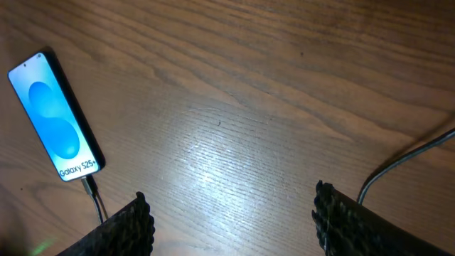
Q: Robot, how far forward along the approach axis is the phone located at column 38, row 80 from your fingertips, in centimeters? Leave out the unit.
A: 19.9
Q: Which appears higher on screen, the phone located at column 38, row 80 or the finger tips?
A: the phone located at column 38, row 80
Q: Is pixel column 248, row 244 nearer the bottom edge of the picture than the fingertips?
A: yes
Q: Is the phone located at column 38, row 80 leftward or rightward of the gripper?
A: left
